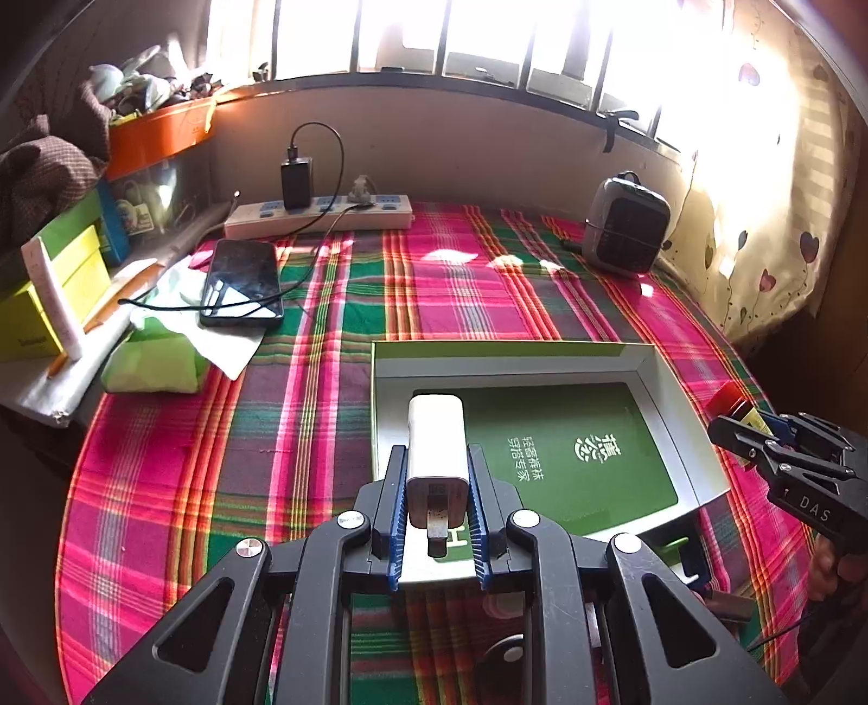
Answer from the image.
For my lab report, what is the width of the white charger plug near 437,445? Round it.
2 centimetres, roughly.
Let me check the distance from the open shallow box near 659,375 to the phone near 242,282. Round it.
They're about 39 centimetres apart.
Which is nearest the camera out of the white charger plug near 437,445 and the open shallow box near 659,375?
Pretty sure it's the white charger plug.
